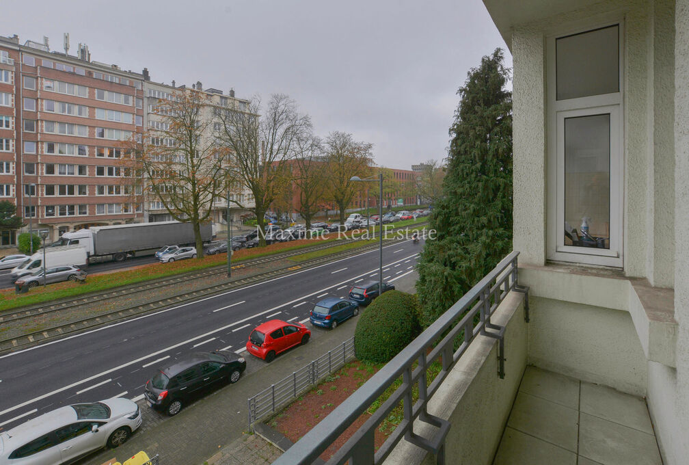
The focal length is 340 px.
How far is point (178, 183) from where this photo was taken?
2422cm

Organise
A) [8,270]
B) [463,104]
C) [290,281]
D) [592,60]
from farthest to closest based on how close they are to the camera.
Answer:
[8,270], [290,281], [463,104], [592,60]

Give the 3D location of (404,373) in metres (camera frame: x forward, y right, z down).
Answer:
(1.50, 0.26, 0.61)

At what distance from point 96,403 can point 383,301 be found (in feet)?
26.7

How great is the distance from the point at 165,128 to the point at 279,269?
1358 inches

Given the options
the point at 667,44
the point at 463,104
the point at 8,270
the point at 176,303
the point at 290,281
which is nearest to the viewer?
the point at 667,44

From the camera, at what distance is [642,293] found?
3102 millimetres

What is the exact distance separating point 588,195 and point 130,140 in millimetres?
27824

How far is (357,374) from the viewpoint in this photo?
10227 millimetres

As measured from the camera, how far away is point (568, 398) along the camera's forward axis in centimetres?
364

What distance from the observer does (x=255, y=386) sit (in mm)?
10352

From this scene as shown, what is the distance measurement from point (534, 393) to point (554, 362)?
647 millimetres

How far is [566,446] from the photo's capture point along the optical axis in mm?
2928

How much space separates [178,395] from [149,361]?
145 inches

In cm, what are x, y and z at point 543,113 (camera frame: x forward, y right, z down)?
(423, 245, -146)

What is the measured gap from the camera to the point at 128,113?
147 ft

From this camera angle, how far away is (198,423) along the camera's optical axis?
8.69 metres

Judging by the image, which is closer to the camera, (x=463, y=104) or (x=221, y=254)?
(x=463, y=104)

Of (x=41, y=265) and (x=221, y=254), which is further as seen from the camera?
(x=221, y=254)

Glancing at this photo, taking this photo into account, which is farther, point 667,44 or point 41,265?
point 41,265

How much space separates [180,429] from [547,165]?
31.6 ft

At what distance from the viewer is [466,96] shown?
35.7 feet

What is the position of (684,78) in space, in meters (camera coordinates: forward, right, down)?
(1.85, 1.83, -0.83)
